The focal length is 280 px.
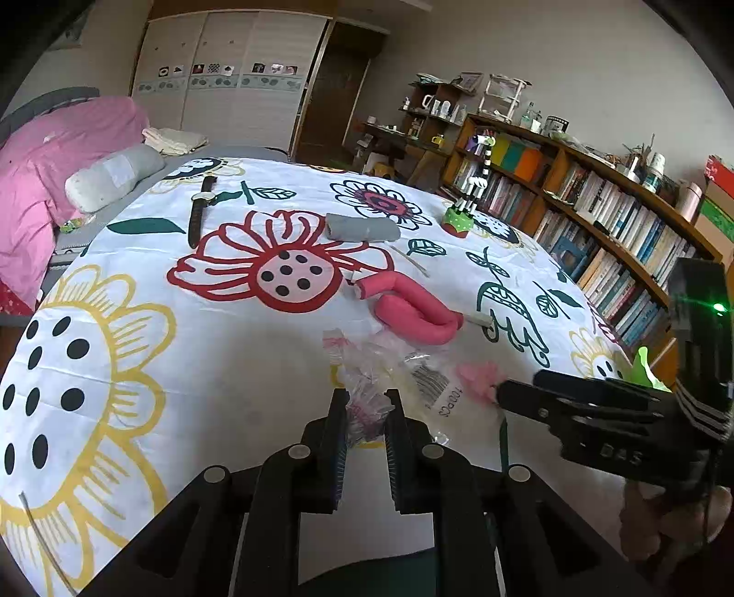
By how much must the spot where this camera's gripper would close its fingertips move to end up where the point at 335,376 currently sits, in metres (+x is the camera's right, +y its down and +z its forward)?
(-0.020, -0.003, 0.037)

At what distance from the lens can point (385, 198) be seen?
1.363 feet

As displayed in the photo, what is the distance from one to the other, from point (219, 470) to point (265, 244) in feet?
0.698

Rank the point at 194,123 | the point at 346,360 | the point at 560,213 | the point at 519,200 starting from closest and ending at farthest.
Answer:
the point at 346,360, the point at 560,213, the point at 519,200, the point at 194,123

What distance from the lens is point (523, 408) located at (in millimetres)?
143

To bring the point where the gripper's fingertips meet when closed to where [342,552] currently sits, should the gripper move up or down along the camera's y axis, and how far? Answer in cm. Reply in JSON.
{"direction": "down", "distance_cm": 6.9}

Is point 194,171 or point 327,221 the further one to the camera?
point 194,171

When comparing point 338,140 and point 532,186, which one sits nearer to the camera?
point 532,186

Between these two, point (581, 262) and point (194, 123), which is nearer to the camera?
point (581, 262)

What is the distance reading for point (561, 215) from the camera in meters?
0.959

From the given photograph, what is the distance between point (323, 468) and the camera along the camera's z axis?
0.236ft

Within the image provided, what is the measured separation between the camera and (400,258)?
0.936ft

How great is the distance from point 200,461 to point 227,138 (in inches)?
142.14

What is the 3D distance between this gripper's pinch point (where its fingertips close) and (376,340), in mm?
70

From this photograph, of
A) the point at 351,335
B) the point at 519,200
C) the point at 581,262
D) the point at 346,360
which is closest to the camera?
the point at 346,360

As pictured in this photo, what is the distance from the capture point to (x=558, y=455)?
6.63 inches

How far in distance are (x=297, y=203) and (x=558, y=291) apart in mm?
426

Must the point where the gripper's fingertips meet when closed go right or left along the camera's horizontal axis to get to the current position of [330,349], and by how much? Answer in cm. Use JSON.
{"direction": "left", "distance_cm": 2.2}

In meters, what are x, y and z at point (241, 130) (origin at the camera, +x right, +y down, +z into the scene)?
(-1.478, -2.241, 2.471)

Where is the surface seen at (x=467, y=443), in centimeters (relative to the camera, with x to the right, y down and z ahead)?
(6.2, 7.5, 15.9)

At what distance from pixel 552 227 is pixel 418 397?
48.85 inches

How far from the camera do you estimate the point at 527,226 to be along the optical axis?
1.094m

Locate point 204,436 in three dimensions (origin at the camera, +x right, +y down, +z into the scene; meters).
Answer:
(-0.082, 0.056, 0.116)

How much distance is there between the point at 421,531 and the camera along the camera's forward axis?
11.4 cm

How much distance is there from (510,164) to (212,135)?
10.300 ft

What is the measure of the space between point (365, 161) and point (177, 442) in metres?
2.983

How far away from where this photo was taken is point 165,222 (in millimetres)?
221
